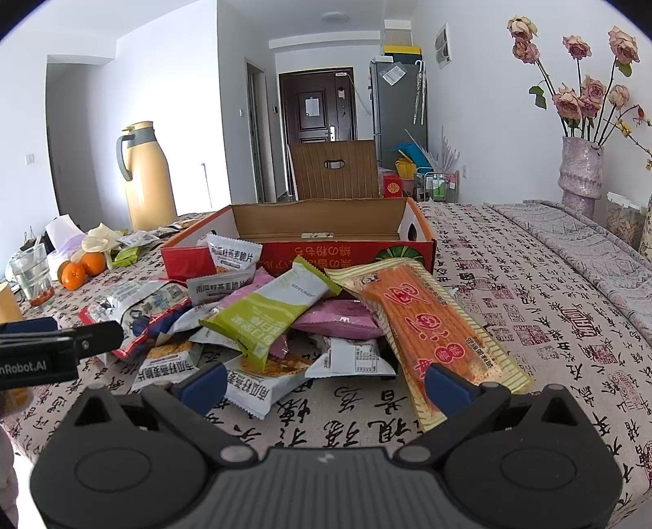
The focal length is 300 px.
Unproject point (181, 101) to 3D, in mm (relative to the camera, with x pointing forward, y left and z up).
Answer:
(2316, 1448, 1928)

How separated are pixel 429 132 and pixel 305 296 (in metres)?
3.062

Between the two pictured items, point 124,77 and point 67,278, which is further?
point 124,77

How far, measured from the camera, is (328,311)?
0.259 meters

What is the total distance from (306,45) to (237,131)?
2.268 meters

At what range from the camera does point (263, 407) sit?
188 mm

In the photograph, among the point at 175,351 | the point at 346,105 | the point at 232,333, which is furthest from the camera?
the point at 346,105

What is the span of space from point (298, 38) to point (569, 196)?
4.679 meters

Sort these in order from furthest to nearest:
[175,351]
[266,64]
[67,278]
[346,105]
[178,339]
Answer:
[346,105]
[266,64]
[67,278]
[178,339]
[175,351]

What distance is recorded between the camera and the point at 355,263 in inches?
12.56

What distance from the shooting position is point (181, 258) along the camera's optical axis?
344 millimetres

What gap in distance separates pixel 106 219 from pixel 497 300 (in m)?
4.106

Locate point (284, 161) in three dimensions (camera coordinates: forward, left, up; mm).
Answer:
(4503, 688, 2130)

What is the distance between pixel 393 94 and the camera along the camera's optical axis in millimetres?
2581

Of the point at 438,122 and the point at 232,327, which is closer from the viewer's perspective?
the point at 232,327

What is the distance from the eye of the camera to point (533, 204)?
2.319ft

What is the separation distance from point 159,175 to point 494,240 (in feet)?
2.688

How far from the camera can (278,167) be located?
430.1 cm

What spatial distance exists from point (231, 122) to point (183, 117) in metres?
0.515

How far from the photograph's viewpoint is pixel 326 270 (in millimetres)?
272

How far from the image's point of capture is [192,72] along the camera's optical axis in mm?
2167

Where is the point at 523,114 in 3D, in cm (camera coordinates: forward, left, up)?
(91.6, -83.6, 76.5)

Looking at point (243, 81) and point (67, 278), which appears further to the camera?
point (243, 81)
